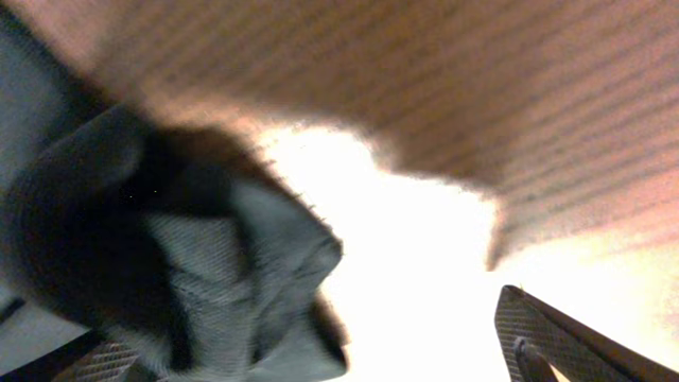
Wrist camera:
Depth to the surface at x=70, y=235, please. Measure in metres.
0.077
Camera-to-surface at x=601, y=240 range? Measure in metres.
0.095
Tell me the distance from the viewpoint to the surface at x=154, y=69. Measure in metres.
0.084
Give the depth of the surface at x=505, y=86 relative to the camera. Measure in metres.
0.077
How much distance separates the camera from the surface at x=156, y=107? Measure in metres.
0.089
Estimate depth: the surface at x=589, y=44. Measure in metres.
0.071
